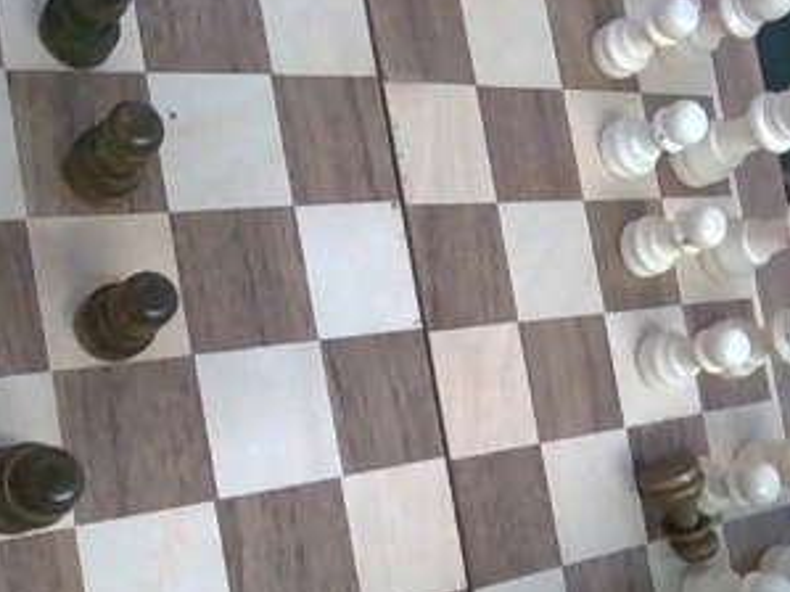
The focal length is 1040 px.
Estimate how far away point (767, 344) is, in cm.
27.3
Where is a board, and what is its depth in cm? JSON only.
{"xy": [360, 521], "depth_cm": 22.9}
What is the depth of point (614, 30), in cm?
27.7
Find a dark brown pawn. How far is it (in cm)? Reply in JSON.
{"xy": [120, 318], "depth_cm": 18.8}
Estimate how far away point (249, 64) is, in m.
0.23
